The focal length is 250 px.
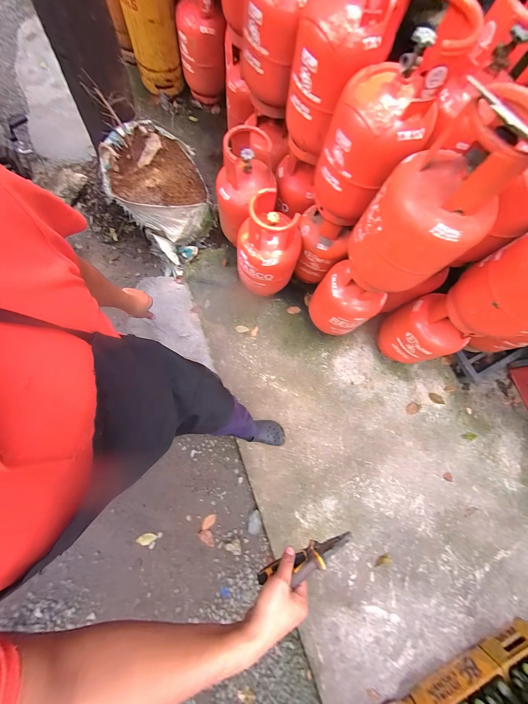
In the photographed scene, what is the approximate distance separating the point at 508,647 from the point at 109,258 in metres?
2.68

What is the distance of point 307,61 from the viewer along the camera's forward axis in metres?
0.75

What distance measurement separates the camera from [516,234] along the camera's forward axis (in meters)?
0.76

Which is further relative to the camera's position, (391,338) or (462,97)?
(391,338)

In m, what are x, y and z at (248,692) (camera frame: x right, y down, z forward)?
(-0.065, 1.461, 1.066)

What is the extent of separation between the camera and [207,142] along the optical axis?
1571mm

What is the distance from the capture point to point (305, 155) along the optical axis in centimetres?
103.7

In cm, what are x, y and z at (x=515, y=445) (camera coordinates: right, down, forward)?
(138.3, 51.4, 136.5)

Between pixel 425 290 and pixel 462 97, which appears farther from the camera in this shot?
pixel 425 290

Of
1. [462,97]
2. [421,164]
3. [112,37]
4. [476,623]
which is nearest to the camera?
[421,164]

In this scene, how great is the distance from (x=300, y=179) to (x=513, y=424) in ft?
5.73

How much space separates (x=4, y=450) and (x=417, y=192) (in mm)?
868

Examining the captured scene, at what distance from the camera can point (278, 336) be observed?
1.43 metres

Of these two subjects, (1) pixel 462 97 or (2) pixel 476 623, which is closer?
(1) pixel 462 97

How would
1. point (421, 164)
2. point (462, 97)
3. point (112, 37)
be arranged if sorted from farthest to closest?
point (112, 37) → point (462, 97) → point (421, 164)

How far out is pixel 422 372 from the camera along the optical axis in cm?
145.4

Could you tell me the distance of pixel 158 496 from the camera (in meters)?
1.21

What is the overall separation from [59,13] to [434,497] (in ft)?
7.96

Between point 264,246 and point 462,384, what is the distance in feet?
4.45

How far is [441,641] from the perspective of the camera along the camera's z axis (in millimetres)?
1133

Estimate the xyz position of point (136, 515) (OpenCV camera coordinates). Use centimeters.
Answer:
(-59.9, 77.3, 117.0)

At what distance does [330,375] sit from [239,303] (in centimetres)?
66.7

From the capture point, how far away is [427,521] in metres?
1.26
